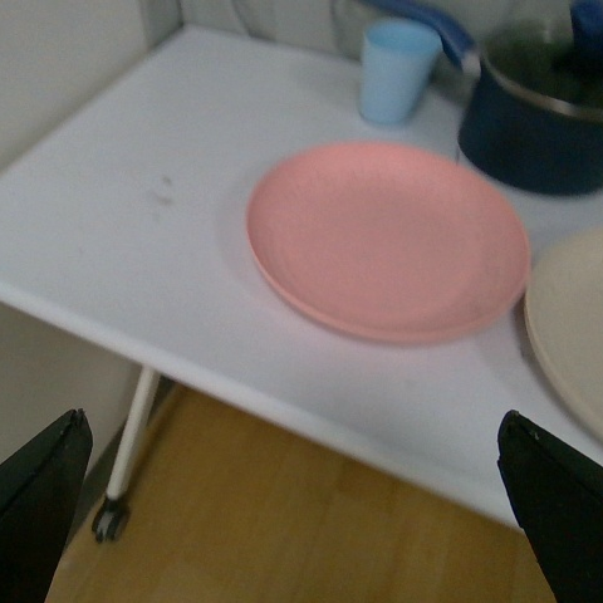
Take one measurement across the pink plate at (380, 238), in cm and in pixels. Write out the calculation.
Physical size ≈ 22.2 cm
Opposite edges: (250, 242), (528, 242)
Apparent size = 528 - 250 = 278 px
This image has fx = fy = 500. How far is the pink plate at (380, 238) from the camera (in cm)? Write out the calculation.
Distance from the camera = focal length · physical size / apparent size = 500 · 22.2 / 278 = 39.9 cm
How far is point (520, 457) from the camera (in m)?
0.092
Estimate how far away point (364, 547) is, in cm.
88.4
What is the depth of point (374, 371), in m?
0.357
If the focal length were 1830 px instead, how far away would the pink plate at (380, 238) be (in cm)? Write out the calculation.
Distance from the camera = focal length · physical size / apparent size = 1830 · 22.2 / 278 = 146.1 cm
